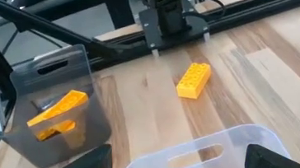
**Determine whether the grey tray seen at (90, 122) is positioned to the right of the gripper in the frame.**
No

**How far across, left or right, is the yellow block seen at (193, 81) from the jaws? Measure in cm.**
It comes to 4.9 centimetres right.

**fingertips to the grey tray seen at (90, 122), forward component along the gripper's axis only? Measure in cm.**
Estimated 23.1 centimetres.

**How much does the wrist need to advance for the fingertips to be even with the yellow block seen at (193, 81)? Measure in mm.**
About 303 millimetres along the axis.

